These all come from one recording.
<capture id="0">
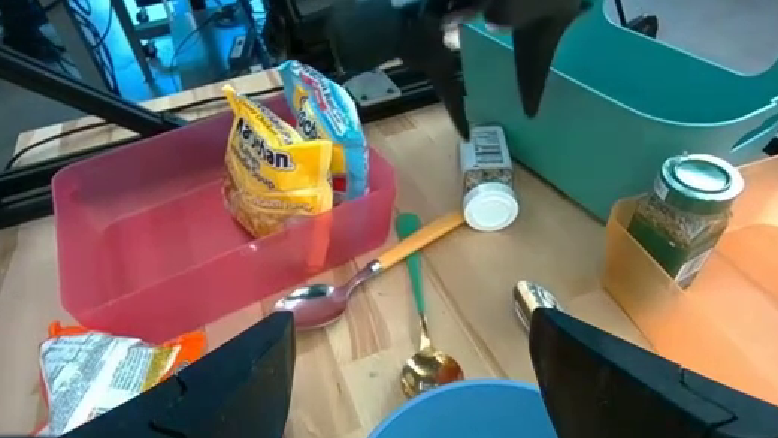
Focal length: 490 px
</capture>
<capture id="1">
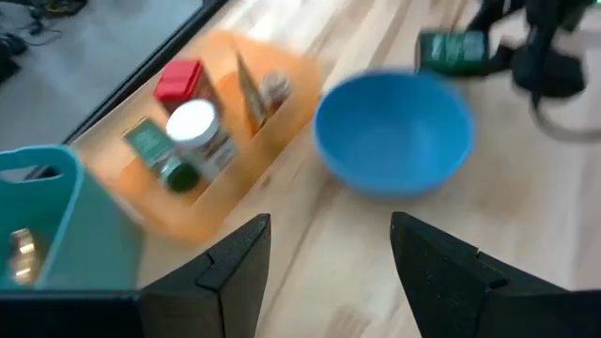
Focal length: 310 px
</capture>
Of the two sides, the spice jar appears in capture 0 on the right.
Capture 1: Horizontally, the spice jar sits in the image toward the left.
